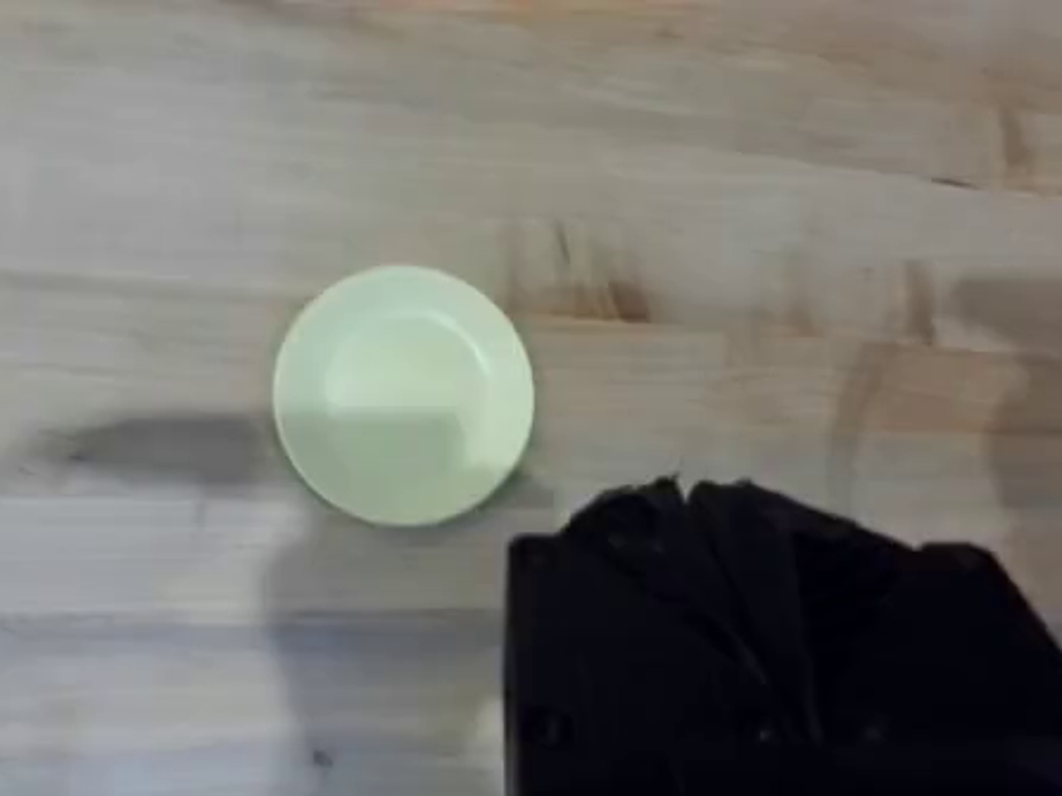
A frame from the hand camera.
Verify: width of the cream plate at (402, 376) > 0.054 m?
yes
